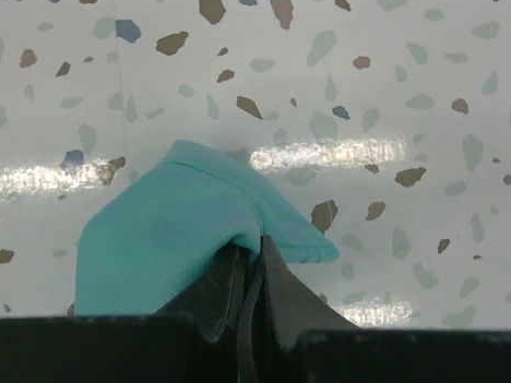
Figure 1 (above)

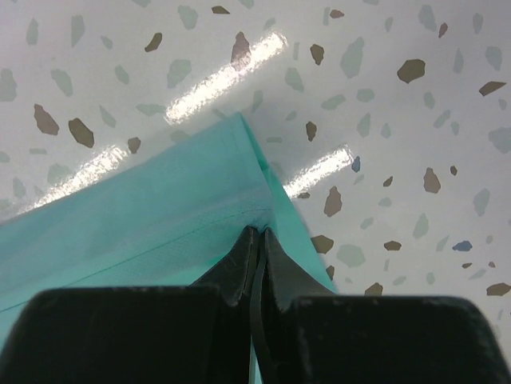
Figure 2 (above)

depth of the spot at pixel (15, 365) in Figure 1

In camera coordinates, the spot at pixel (15, 365) in Figure 1 has a depth of 31 mm.

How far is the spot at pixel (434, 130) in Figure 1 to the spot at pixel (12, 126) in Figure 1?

The real-world distance between the spot at pixel (434, 130) in Figure 1 and the spot at pixel (12, 126) in Figure 1 is approximately 247 mm.

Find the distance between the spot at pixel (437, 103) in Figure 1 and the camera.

The spot at pixel (437, 103) in Figure 1 lies at roughly 257 mm from the camera.

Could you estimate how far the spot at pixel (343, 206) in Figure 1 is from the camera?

Looking through the camera, the spot at pixel (343, 206) in Figure 1 is about 257 mm away.

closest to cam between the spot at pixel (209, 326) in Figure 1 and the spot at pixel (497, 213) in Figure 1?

Of the spot at pixel (209, 326) in Figure 1 and the spot at pixel (497, 213) in Figure 1, the shallower in depth is the spot at pixel (209, 326) in Figure 1.

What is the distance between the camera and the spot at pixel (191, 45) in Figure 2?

The distance from the camera to the spot at pixel (191, 45) in Figure 2 is 195 mm.

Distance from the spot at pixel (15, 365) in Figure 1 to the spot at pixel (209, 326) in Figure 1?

The straight-line distance between the spot at pixel (209, 326) in Figure 1 and the spot at pixel (15, 365) in Figure 1 is 44 mm.

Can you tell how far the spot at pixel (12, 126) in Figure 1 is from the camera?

The depth of the spot at pixel (12, 126) in Figure 1 is 242 mm.

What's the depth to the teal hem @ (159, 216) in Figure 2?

The depth of the teal hem @ (159, 216) in Figure 2 is 211 mm.

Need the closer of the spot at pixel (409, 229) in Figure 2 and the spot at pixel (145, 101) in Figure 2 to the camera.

Of the spot at pixel (409, 229) in Figure 2 and the spot at pixel (145, 101) in Figure 2, the one in front from the camera's view is the spot at pixel (145, 101) in Figure 2.

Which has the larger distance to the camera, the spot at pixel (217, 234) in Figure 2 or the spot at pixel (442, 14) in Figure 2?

Between the spot at pixel (217, 234) in Figure 2 and the spot at pixel (442, 14) in Figure 2, the more distant from the lens is the spot at pixel (442, 14) in Figure 2.

